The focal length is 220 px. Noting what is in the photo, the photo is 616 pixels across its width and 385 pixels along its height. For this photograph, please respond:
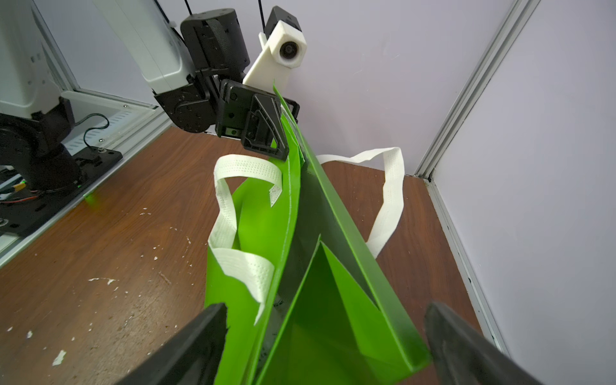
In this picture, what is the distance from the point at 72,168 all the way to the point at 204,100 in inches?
13.77

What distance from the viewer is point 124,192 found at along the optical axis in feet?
1.394

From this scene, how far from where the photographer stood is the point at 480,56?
48.4 cm

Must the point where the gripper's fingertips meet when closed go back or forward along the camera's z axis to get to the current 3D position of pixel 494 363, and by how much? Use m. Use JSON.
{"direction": "back", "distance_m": 0.037}

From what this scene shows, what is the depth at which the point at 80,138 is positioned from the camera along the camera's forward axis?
1.633 ft

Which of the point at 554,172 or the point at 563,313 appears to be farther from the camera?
the point at 554,172

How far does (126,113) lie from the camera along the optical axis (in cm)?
60.0

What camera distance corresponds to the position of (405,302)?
373mm

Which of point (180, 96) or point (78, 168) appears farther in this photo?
point (78, 168)

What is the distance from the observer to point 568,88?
0.320 meters

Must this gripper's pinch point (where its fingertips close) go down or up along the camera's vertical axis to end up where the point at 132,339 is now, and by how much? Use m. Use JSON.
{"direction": "down", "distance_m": 0.122}

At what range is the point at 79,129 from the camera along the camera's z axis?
51.8cm

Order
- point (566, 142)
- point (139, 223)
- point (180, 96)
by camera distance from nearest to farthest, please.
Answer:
point (180, 96), point (566, 142), point (139, 223)

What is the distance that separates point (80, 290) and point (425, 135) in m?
0.760

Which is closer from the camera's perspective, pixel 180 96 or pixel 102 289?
pixel 180 96

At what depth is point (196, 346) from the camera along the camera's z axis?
77 millimetres

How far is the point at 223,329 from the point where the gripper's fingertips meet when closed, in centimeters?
4.2

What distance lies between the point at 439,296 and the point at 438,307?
0.379 m

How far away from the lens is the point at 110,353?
261 mm

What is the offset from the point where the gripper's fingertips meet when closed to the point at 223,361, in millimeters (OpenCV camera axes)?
(-54, 40, 30)

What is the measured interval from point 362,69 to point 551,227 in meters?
0.446

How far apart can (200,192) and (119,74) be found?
446mm

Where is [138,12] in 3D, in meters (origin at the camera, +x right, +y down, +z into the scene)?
(-0.172, -0.164, 0.210)

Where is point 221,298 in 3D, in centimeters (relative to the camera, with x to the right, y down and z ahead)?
(-7.7, 8.2, 17.9)

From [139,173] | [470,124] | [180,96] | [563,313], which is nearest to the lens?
[180,96]

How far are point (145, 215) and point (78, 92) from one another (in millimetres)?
537

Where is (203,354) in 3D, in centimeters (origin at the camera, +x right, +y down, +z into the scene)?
(-4.3, 5.8, 8.3)
